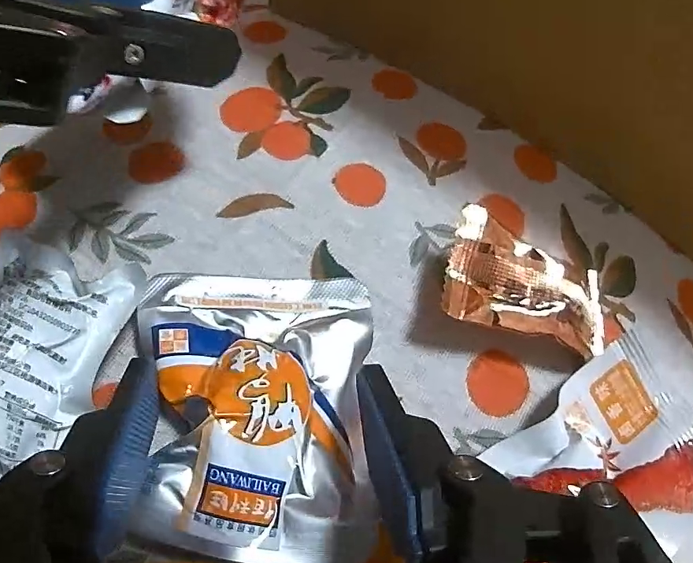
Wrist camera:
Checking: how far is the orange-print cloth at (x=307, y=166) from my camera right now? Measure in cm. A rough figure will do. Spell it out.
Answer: seventeen centimetres
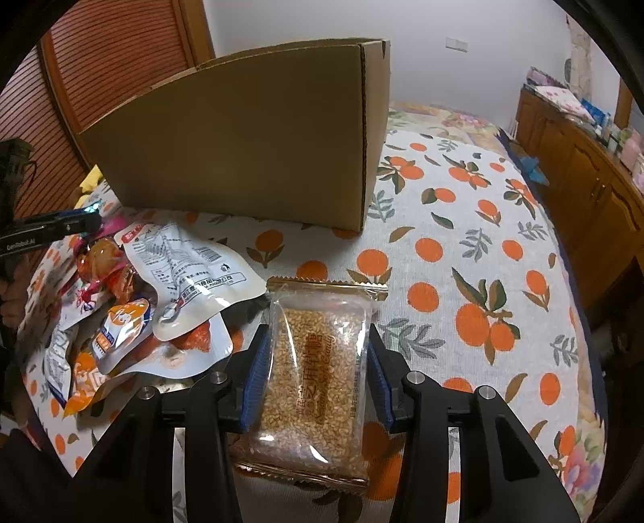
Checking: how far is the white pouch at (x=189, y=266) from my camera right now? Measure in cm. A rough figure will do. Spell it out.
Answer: thirteen centimetres
